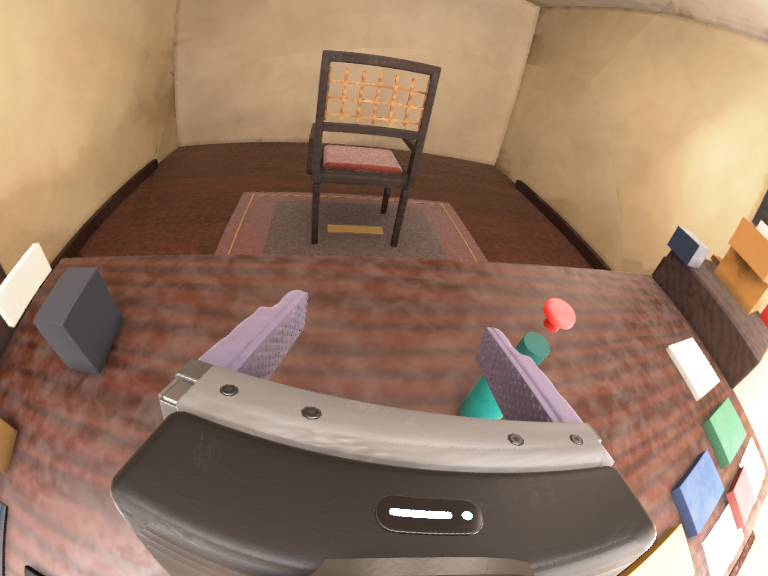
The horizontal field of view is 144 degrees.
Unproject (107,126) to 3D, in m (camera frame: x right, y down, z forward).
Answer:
(-2.490, -1.454, 1.661)

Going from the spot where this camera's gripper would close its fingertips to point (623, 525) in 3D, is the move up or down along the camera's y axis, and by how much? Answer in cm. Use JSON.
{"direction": "down", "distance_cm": 2.4}

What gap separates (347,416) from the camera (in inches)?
2.58

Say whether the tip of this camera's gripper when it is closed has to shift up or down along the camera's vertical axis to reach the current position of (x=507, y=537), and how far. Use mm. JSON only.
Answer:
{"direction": "down", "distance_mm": 18}

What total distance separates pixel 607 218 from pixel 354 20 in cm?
356.6

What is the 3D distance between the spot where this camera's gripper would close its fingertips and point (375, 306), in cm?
35.6

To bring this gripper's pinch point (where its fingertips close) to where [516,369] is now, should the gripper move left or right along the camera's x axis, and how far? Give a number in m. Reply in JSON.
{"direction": "right", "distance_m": 0.055}

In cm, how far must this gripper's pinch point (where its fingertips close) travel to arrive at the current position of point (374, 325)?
32.5

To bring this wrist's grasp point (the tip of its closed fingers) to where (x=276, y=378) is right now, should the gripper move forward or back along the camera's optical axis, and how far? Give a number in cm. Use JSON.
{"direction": "forward", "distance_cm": 21.7}

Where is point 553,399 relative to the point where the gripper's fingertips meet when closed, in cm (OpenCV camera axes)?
(6.2, 2.1, -7.9)

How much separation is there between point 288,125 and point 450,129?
221.5cm

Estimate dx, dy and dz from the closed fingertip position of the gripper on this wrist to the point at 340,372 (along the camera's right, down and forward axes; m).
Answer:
(-0.070, 0.098, 0.244)

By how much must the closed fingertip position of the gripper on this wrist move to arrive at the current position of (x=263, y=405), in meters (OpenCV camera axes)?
(-0.034, 0.002, -0.122)

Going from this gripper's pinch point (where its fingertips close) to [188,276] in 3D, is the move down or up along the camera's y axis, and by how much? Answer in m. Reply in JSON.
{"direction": "up", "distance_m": 0.047}

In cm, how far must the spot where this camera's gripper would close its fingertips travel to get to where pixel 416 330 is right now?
33.5

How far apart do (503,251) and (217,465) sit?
2.533m

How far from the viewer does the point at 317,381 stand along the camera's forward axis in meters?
0.411

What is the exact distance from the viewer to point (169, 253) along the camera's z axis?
1693 mm

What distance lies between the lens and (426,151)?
403.4 centimetres

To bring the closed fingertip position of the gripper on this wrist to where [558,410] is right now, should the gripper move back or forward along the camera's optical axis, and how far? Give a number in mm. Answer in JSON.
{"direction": "back", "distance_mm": 87}
